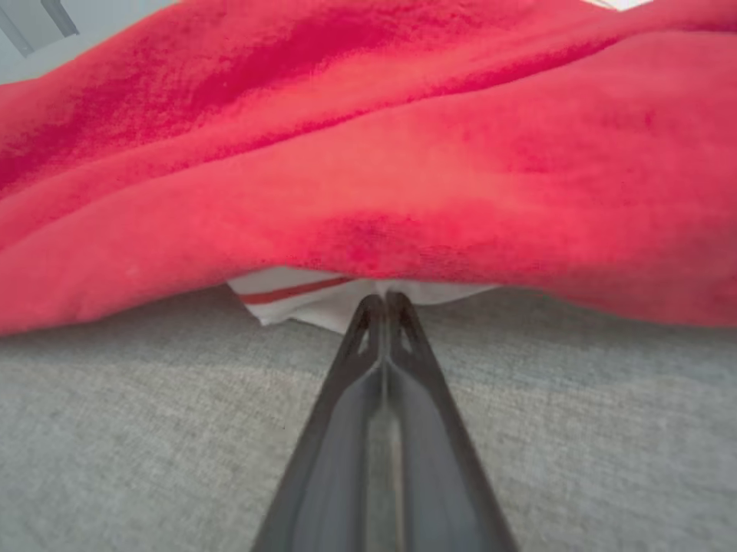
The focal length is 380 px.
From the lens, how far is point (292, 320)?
0.368ft

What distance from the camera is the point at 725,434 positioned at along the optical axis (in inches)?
3.06

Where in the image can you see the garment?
(418, 154)

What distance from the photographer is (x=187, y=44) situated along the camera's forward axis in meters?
0.155

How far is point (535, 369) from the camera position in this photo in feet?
0.302

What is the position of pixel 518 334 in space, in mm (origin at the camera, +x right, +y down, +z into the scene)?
(39, 15, 98)

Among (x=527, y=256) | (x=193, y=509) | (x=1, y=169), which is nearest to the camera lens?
(x=527, y=256)

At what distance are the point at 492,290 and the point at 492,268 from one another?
36 millimetres

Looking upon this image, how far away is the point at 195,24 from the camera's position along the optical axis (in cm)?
15.3

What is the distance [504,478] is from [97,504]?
10.2 centimetres

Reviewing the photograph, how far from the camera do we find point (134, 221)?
9.8 centimetres

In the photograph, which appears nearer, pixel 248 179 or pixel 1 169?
pixel 248 179

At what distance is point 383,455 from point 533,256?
0.055 metres

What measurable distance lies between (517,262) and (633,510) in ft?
0.185

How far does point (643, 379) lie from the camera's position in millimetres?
87

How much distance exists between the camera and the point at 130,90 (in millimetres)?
158

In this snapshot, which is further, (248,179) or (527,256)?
(248,179)

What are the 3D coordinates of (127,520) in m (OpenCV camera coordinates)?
(-0.060, 0.061, 0.092)
